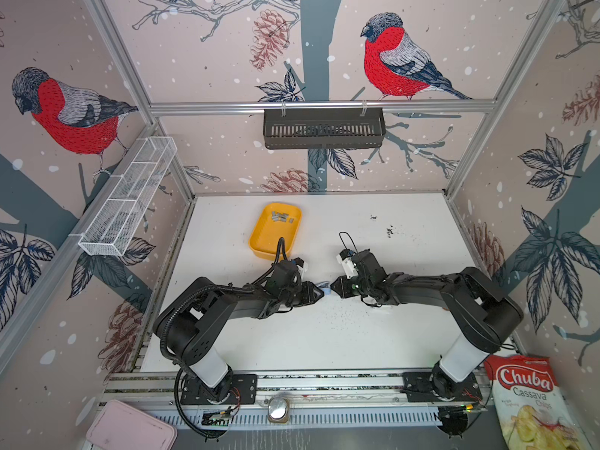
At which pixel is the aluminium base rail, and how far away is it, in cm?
(395, 398), 73.2 cm
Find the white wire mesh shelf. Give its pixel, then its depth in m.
(127, 193), 0.801 m
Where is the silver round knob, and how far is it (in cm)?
(277, 404), 63.3 cm
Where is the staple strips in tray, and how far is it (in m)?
(276, 216), 1.147 m
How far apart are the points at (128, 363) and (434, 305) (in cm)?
90.3
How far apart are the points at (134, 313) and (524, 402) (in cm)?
113.8
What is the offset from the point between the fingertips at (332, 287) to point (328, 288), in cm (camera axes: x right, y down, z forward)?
-1.6, 0.4, -0.8
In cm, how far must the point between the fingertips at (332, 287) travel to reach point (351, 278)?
10.6
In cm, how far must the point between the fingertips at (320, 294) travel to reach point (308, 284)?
11.0
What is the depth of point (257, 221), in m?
1.08
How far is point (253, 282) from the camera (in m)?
0.74
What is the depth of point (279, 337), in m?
0.85
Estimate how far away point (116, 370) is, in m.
0.80
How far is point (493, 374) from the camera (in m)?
0.73
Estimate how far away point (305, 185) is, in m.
1.25
